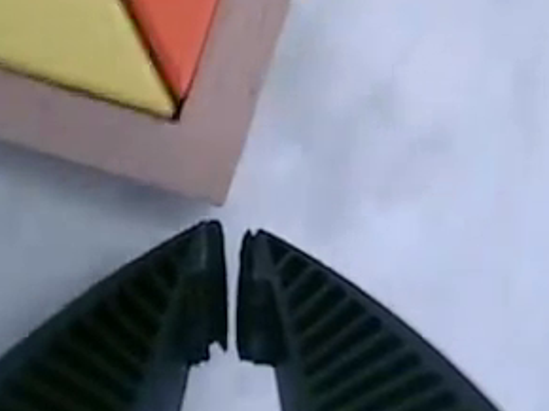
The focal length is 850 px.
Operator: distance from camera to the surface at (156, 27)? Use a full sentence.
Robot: From where the picture was taken, the surface at (156, 27) is about 12.3 centimeters away.
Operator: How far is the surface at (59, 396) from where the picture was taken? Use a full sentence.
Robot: The camera is separated from the surface at (59, 396) by 9.7 centimeters.
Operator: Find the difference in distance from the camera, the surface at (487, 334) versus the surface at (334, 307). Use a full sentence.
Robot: The surface at (487, 334) is more remote from the camera than the surface at (334, 307) by 2.8 centimeters.
